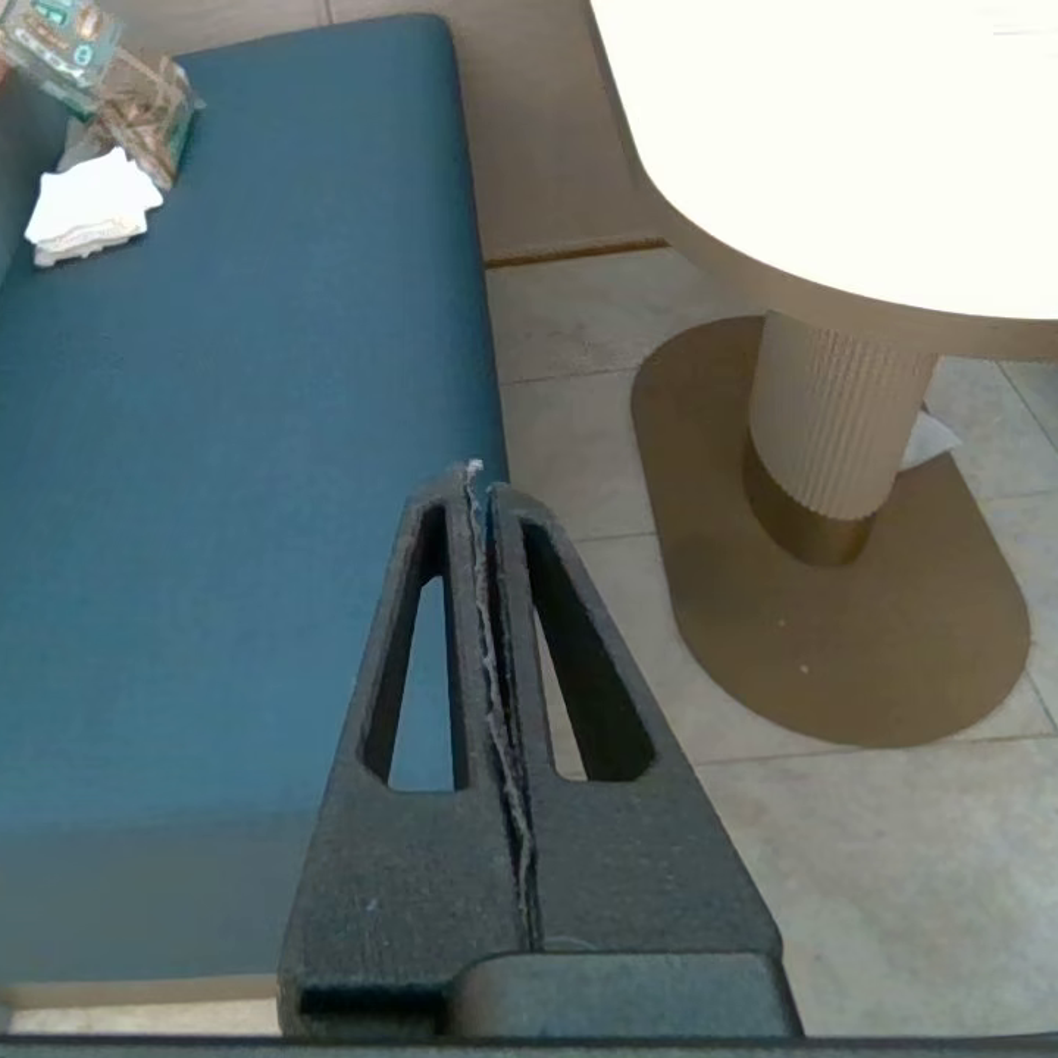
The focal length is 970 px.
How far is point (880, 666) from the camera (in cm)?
108.2
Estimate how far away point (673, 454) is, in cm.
133.5
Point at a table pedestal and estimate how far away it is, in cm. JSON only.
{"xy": [842, 582], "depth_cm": 116.1}
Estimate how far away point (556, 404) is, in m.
1.44
